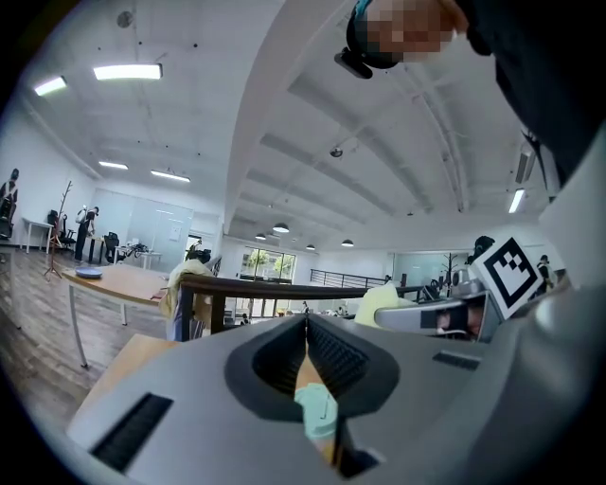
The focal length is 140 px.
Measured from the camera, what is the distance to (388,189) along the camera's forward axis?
371.6 cm

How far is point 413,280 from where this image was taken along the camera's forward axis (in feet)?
15.075

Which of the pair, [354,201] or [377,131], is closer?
[377,131]

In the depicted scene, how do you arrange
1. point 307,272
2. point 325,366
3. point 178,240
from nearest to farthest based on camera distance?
point 325,366
point 178,240
point 307,272

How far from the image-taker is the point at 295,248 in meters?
7.076

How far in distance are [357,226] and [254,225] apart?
15.686ft

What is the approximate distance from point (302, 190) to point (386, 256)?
4.205 metres

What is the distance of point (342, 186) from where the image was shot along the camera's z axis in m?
3.952

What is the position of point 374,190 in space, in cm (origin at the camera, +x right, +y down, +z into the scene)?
(220.6, -162.5, 396.2)

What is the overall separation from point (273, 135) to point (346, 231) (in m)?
5.148

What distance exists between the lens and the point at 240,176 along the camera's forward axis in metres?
1.785

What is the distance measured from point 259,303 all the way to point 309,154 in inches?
243.44

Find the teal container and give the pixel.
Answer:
(317, 413)

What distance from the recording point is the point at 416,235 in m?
4.348

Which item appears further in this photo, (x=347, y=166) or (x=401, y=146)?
(x=347, y=166)

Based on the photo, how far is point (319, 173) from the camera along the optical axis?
141.19 inches

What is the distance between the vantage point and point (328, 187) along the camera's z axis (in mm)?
4104

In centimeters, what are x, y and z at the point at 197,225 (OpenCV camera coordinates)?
(-358.9, -61.0, 422.3)
